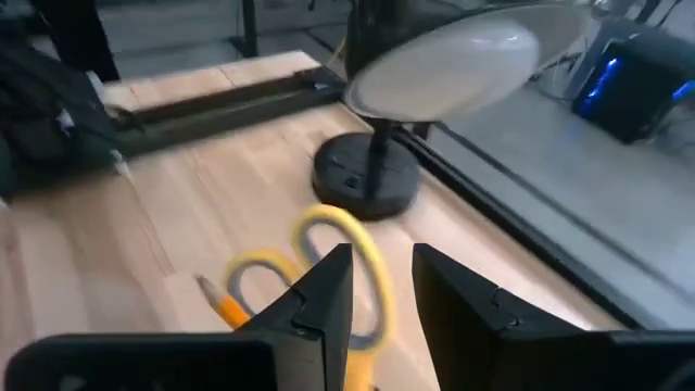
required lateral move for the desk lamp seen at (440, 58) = right
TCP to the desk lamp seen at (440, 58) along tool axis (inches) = 5.7
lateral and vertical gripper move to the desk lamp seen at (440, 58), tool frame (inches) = right 1.8 / up 2.4
